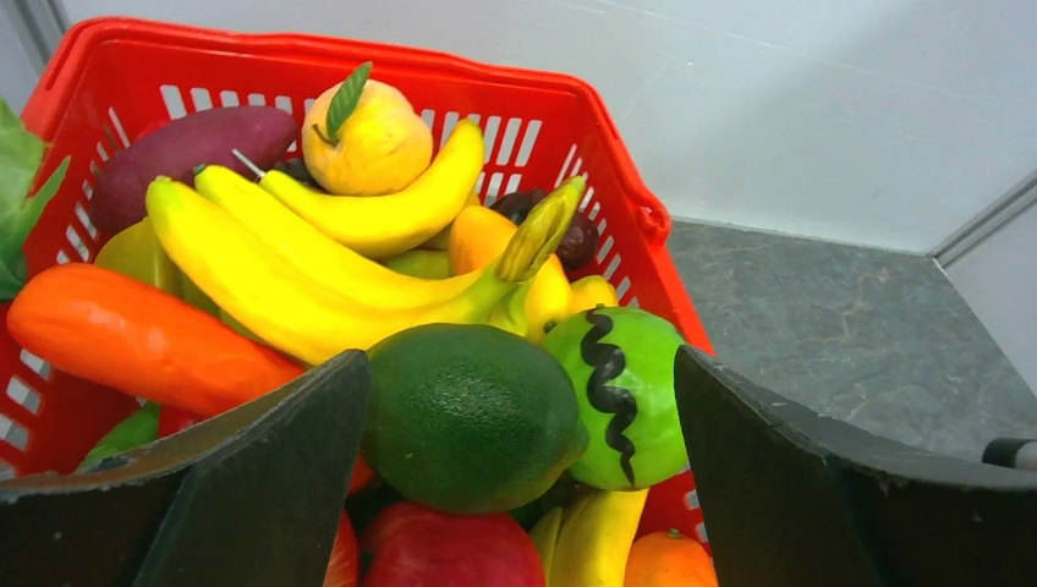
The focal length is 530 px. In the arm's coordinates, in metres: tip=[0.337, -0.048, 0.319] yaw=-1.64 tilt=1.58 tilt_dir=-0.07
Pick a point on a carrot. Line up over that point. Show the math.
Carrot: at (98, 323)
Spot straight below the gripper: (502, 399)
Error right in the image ≈ -0.144 m
Error up in the image ≈ 0.036 m
Image right, in the arm's axes = (cos(yaw), sin(yaw)) = (cos(-1.64), sin(-1.64)) = (-0.069, -0.998)
Image up, in the arm's axes = (-sin(yaw), cos(yaw)) = (0.998, -0.069)
Move = error right × image right + error up × image up = -0.144 × (-0.069, -0.998) + 0.036 × (0.998, -0.069) = (0.046, 0.141) m
Target = tip + move = (0.337, -0.048) + (0.046, 0.141) = (0.383, 0.093) m
Distance to move = √(0.046² + 0.141²) = 0.148 m
Lined up already (within 0.02 m)? 0.148 ≥ 0.02, so no
